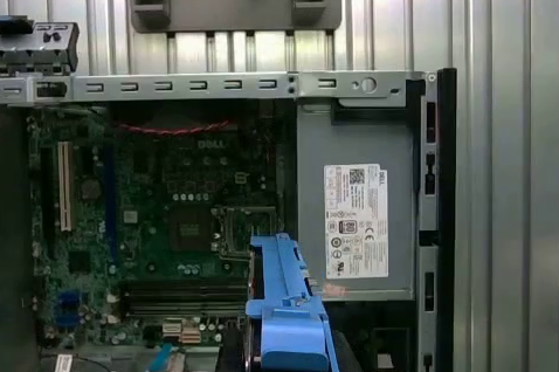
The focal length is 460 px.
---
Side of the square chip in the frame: left.
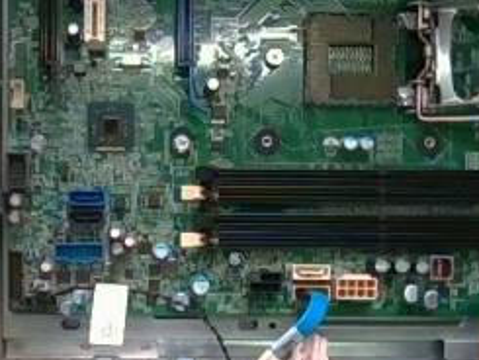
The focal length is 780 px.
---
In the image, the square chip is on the right.
